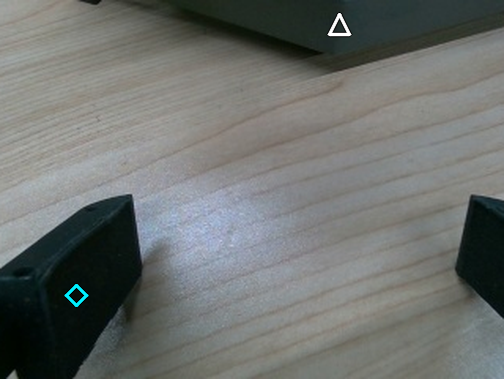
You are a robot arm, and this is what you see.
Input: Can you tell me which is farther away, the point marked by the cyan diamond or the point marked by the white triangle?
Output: the point marked by the white triangle
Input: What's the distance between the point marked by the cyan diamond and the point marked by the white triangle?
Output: 0.108 m
